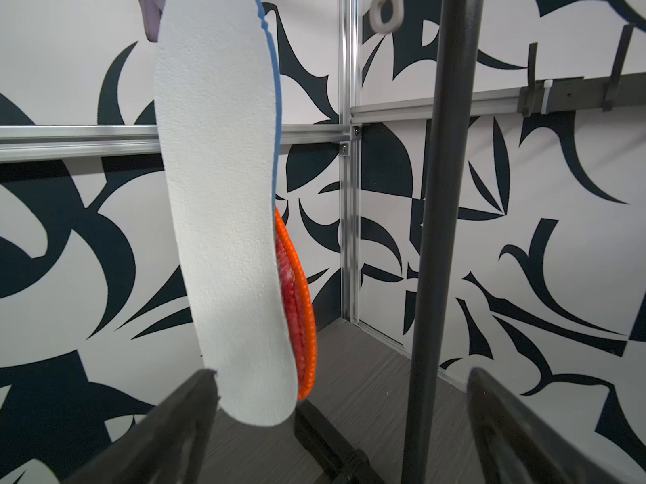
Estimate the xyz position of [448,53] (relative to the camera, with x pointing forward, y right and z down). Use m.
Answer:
(0.150, 0.073, -0.102)

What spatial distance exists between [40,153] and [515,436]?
0.397m

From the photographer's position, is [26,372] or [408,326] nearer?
[26,372]

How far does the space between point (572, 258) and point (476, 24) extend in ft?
1.219

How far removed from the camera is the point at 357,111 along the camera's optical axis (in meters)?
0.526

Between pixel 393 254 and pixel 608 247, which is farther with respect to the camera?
pixel 393 254

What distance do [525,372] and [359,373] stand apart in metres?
0.281

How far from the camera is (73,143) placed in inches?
11.28

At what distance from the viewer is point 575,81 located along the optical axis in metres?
0.292

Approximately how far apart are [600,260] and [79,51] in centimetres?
66.2

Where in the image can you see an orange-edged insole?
(304, 326)

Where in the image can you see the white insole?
(225, 209)

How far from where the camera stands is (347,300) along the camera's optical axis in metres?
0.691

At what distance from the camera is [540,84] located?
0.326 meters

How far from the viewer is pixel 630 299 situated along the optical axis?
332 mm

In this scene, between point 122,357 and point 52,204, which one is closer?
point 52,204

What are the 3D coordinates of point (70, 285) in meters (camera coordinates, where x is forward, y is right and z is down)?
(0.333, -0.296, 0.048)

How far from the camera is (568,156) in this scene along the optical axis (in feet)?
1.117

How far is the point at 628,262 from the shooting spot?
12.79 inches
